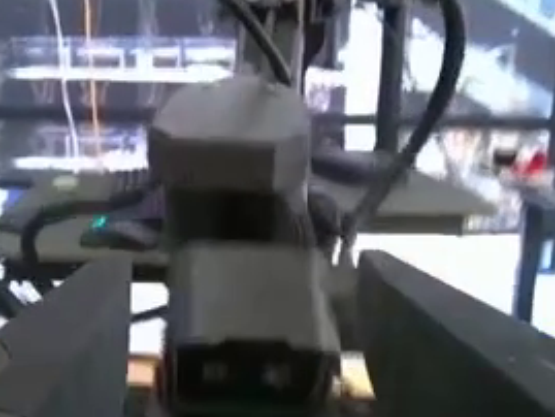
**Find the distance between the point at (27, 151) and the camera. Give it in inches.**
Around 133.4 inches.

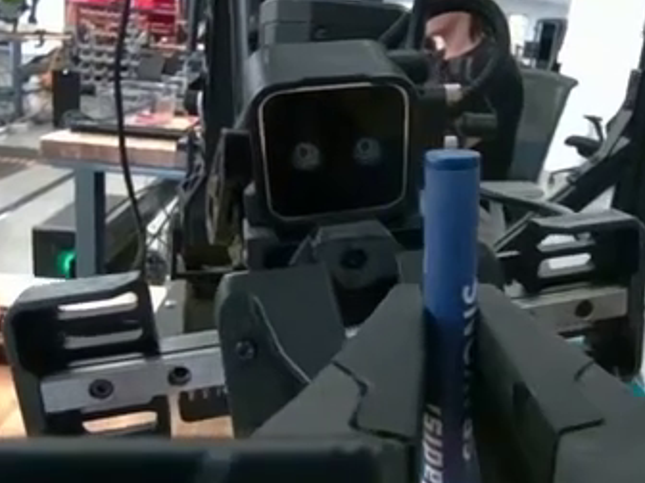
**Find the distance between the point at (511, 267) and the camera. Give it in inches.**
Around 7.6 inches.

